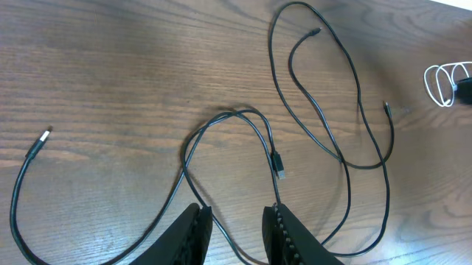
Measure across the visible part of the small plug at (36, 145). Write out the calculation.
Real size ≈ 4.1 cm
Edges: (28, 157), (51, 127)
Apparent size = sqrt((51 - 28)^2 + (157 - 127)^2) = 38 px
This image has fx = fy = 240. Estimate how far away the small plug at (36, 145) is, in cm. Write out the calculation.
Depth = focal length * real size / apparent size = 240 * 4.1 / 38 = 25.9 cm
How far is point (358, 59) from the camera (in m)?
0.507
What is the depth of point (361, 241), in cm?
43.6
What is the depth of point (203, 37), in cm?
37.7
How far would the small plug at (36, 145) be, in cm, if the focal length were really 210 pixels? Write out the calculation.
Depth = focal length * real size / apparent size = 210 * 4.1 / 38 = 22.7 cm
